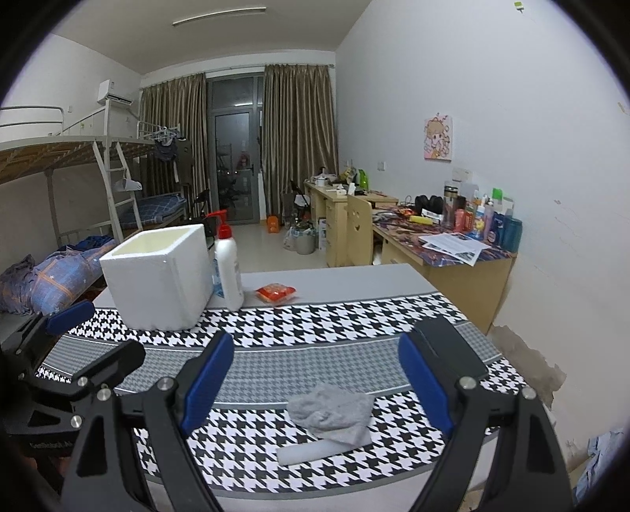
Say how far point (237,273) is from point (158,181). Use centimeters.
approximately 392 centimetres
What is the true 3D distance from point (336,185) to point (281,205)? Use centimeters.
approximately 127 centimetres
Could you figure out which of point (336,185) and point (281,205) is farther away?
point (281,205)
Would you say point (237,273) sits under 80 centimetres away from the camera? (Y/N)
Y
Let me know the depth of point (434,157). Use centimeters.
approximately 132 centimetres
